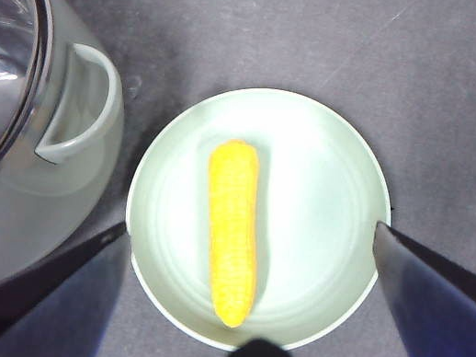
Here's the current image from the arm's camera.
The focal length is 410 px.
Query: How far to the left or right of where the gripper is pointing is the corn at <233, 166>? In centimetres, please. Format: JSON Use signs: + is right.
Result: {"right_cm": -1.4}
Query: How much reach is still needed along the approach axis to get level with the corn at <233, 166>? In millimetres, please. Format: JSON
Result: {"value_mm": 172}
